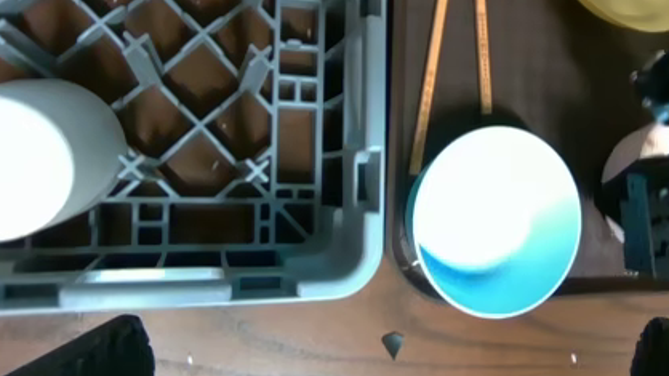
The white cup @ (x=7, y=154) sits toward which compass direction, west or east, if this photo was taken with the camera level and looking north? west
Pushing the light blue bowl @ (x=495, y=204) rightward: does that bring it nearer the image centre? no
Swiping the white cup away from the gripper: right or left, from the camera's view? left
The light blue bowl @ (x=495, y=204) would linger in the frame longest under a pan in which direction, right or left? right
